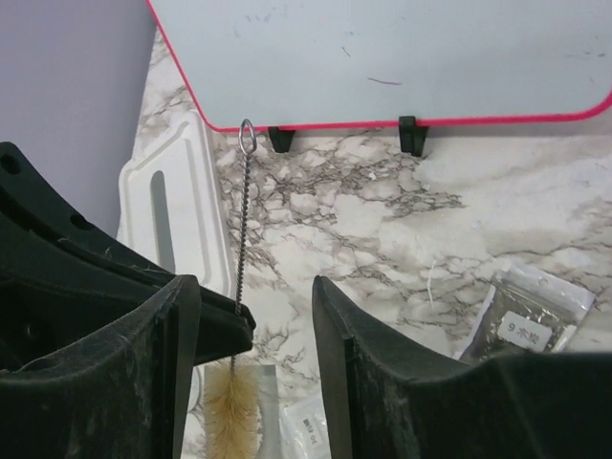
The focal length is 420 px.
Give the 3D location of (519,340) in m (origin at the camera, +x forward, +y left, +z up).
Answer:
(0.308, -0.151, -0.079)

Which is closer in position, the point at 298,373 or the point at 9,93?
the point at 298,373

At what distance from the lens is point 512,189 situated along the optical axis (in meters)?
0.332

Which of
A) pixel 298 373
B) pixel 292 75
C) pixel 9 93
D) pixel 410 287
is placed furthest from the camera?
pixel 9 93

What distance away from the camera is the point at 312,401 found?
0.409 meters

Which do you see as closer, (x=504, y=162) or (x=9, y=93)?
(x=504, y=162)

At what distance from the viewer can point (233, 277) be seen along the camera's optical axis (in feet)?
1.626

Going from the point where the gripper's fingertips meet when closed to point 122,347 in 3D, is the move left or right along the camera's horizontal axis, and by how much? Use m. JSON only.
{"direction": "left", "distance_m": 0.018}

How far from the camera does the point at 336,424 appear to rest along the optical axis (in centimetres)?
9.8

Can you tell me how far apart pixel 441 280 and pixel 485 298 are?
0.036 metres

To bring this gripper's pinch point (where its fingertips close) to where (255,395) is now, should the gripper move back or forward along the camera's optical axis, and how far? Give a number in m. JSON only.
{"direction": "forward", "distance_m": 0.042}

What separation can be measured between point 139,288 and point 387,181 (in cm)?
29.1

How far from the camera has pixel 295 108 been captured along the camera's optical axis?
41.9 centimetres

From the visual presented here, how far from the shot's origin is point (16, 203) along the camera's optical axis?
0.455 feet

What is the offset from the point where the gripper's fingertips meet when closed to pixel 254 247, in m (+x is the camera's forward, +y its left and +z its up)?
(0.336, 0.042, -0.001)

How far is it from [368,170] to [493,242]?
13.1 centimetres

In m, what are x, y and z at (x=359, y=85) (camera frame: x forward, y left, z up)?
(0.361, -0.045, 0.123)

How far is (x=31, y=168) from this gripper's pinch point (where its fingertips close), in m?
0.098

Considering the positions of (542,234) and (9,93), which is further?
(9,93)

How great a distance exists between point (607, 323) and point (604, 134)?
5.07 inches

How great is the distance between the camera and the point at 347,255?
16.10 inches

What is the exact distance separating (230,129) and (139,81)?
349 millimetres

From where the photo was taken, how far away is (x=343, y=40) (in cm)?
34.2

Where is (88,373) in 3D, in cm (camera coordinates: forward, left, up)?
(6.2, 3.4, -2.3)

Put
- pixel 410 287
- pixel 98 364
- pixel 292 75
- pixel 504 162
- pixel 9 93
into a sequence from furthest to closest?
pixel 9 93 → pixel 292 75 → pixel 410 287 → pixel 504 162 → pixel 98 364

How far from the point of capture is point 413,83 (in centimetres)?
33.2

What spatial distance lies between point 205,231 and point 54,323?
0.379 m
